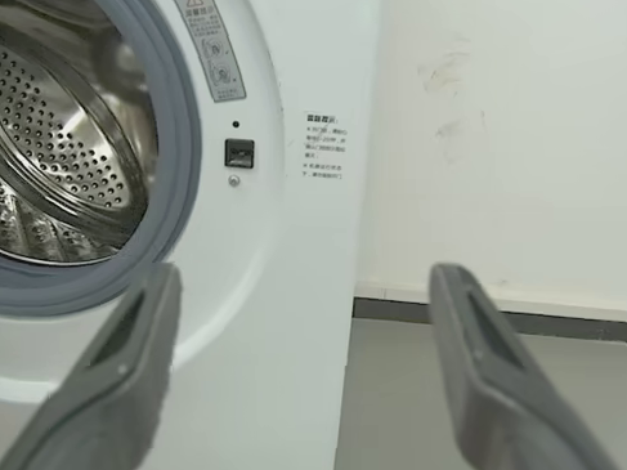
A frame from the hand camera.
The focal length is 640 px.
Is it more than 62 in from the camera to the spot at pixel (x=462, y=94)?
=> No
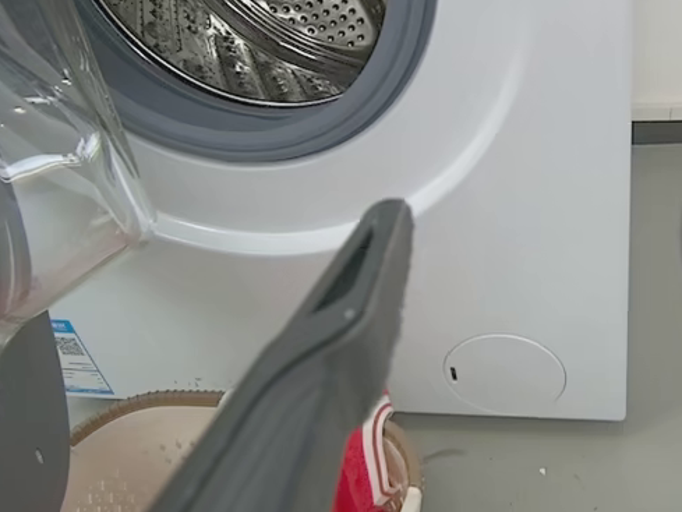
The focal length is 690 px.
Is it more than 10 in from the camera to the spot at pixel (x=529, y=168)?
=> Yes
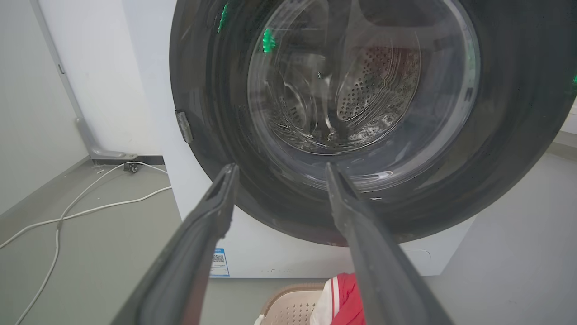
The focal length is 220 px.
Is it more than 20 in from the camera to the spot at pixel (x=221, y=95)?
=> No
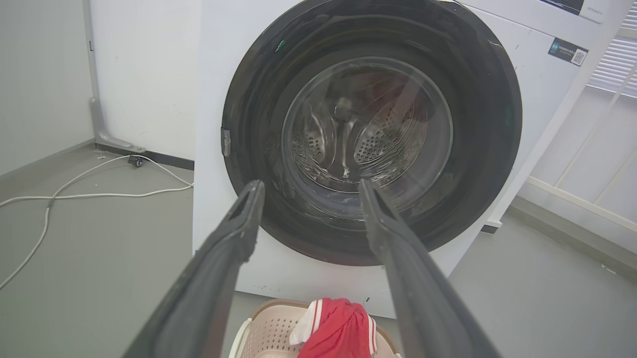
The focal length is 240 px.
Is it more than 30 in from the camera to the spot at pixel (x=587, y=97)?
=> Yes
